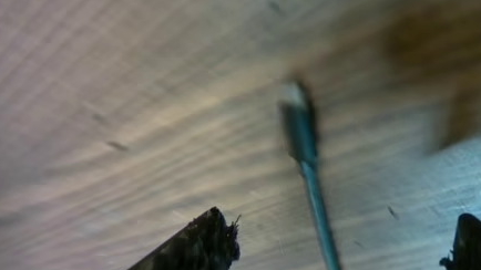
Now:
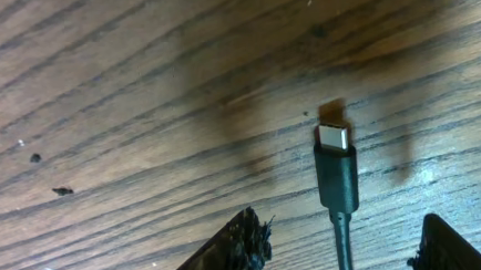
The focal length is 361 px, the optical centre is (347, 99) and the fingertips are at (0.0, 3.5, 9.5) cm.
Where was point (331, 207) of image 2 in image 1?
[295, 157]
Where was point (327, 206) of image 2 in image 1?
[293, 156]
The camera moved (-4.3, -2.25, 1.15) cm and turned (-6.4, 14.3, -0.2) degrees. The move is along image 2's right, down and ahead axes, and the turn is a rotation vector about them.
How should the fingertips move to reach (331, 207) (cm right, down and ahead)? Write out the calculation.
Same point in image 1: (295, 157)
Lens distortion: small
With the camera's turn undone = (295, 157) rotated by (6.4, -14.3, 0.2) degrees = (199, 118)
Shift in x = 199 - 331 = -132 px
Pixels from centre = 199 - 347 = -148 px
Depth = (focal length * move right - pixels from centre * move ahead) / shift = (361 * (-4.3) - (-148) * 1.15) / (-132) = (-1552.3 - (-170.2)) / (-132) = -1382.1 / (-132) = 10.5 cm
Right of the camera = (x - centre x) * depth / focal length = (331 - 347) * 10.5 / 361 = -0.5 cm
Down from the camera = (y - centre y) * depth / focal length = (207 - 99) * 10.5 / 361 = 3.1 cm
From the fingertips = (right, down, depth) - fingertips = (-0.5, 3.1, 10.5) - (0.0, 3.5, 9.5) = (-0.5, -0.4, 1.0) cm
Between the fingers? maybe
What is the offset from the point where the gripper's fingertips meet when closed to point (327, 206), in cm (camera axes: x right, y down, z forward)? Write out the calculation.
Same point in image 1: (293, 156)
Lens distortion: small
With the camera's turn undone = (293, 156) rotated by (6.4, -14.3, 0.2) degrees = (196, 117)
Shift in x = 196 - 327 = -131 px
Pixels from centre = 196 - 347 = -151 px
Depth = (focal length * move right - pixels from centre * move ahead) / shift = (361 * (-4.3) - (-151) * 1.15) / (-131) = (-1552.3 - (-173.65)) / (-131) = -1378.65 / (-131) = 10.5 cm
Right of the camera = (x - centre x) * depth / focal length = (327 - 347) * 10.5 / 361 = -0.6 cm
Down from the camera = (y - centre y) * depth / focal length = (206 - 99) * 10.5 / 361 = 3.1 cm
From the fingertips = (right, down, depth) - fingertips = (-0.6, 3.1, 10.5) - (0.0, 3.5, 9.5) = (-0.6, -0.4, 1.0) cm
Between the fingers? maybe
